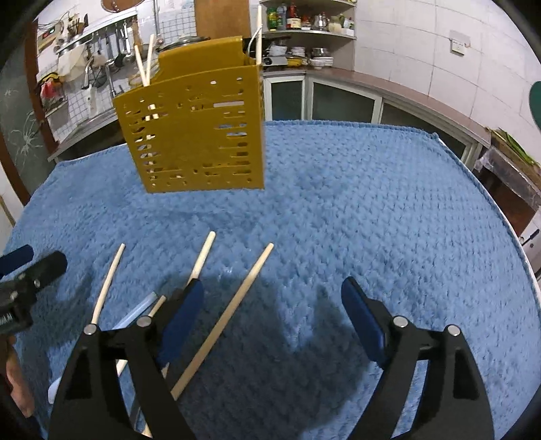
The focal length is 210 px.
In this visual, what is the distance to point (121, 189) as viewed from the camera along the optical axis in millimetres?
240

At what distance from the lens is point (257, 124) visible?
0.173m

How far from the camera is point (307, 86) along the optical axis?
1.108 m

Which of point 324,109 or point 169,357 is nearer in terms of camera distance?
point 169,357

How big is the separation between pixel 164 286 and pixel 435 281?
0.767 feet

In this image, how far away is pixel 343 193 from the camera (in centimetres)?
21.7

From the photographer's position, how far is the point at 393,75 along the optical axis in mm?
1026

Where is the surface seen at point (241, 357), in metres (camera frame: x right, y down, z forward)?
(-0.019, 0.087, 0.113)

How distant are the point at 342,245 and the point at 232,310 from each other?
10.4 centimetres

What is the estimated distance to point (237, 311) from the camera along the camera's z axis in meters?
0.135

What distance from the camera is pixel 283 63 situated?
100.9 cm

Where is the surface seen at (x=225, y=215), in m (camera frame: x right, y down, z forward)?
(-0.045, -0.007, 0.199)

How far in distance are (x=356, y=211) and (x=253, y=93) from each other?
0.485 feet

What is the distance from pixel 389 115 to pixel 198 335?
1.092 metres

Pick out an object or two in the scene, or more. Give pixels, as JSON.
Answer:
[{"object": "wall shelf", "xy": [306, 31]}]

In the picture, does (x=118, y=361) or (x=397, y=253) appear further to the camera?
(x=397, y=253)

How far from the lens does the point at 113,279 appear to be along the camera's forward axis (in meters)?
0.148

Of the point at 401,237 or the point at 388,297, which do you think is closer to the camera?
the point at 388,297
